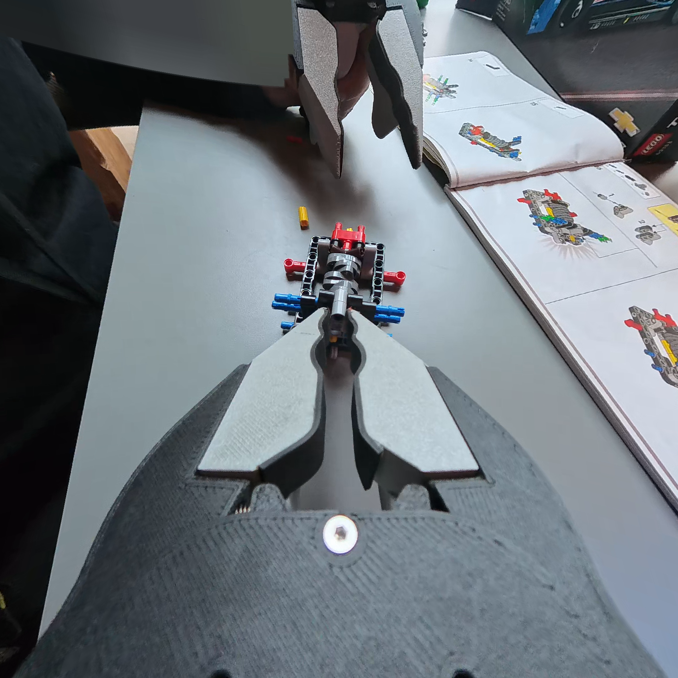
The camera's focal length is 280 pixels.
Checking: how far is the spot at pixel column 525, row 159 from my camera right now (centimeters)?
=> 27.2 cm
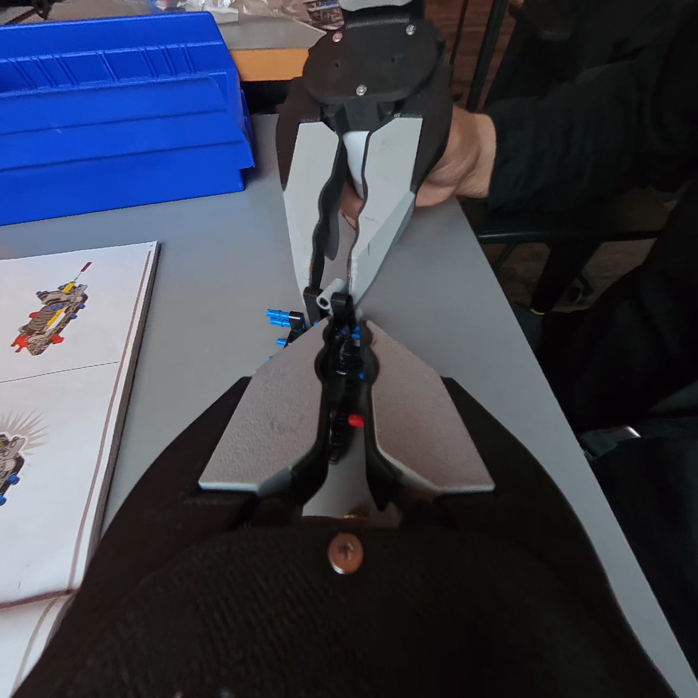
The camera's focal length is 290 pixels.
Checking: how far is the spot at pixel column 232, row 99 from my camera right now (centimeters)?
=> 32.4 cm
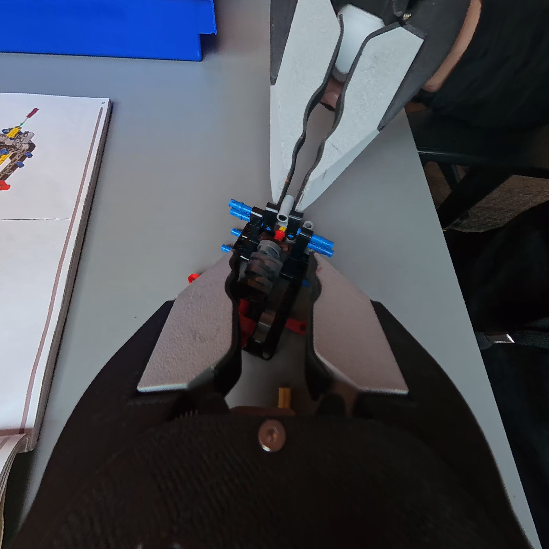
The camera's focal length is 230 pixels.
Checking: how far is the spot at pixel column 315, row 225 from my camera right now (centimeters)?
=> 19.4 cm
